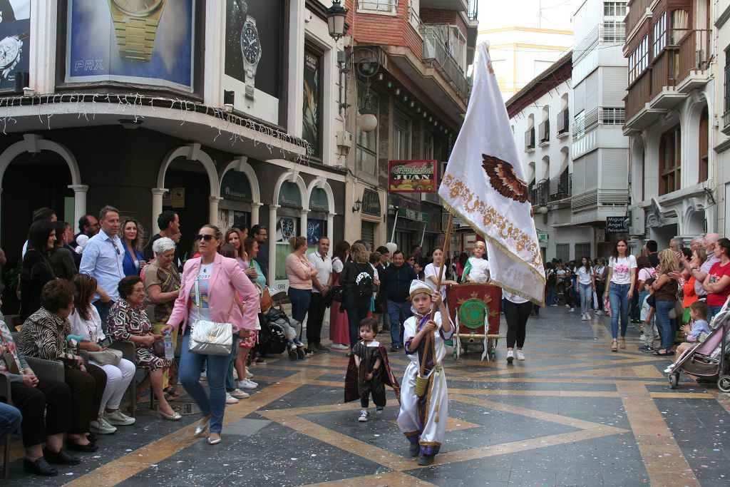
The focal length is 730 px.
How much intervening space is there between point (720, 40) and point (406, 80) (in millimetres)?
9000

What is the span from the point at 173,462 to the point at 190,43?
8.10 metres

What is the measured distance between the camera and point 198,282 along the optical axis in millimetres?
6301

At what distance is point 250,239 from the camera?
9883 millimetres

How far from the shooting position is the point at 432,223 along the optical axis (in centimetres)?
3144

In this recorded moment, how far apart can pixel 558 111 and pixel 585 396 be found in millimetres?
37817

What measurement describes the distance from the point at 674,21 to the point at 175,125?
17.7m

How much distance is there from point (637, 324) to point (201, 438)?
14.7 metres

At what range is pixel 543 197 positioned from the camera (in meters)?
44.5

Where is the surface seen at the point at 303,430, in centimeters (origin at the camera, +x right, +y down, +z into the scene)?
(-57, 171, 665)

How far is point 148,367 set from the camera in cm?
693

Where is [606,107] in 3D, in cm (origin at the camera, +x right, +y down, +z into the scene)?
(1162, -656, 3494)

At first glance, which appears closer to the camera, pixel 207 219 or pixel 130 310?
pixel 130 310

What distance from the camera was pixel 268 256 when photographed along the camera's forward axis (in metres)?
16.2

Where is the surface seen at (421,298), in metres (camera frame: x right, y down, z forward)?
(0.47, 0.45, 6.00)

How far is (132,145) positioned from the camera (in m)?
11.5

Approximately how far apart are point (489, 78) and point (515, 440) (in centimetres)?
312

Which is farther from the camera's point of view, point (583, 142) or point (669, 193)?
point (583, 142)

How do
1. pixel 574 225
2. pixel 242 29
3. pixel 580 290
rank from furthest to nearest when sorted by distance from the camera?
pixel 574 225
pixel 580 290
pixel 242 29

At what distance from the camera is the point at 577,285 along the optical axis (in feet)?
79.4

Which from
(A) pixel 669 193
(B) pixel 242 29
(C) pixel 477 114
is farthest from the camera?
(A) pixel 669 193

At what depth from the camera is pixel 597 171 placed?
116 feet

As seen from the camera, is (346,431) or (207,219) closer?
(346,431)
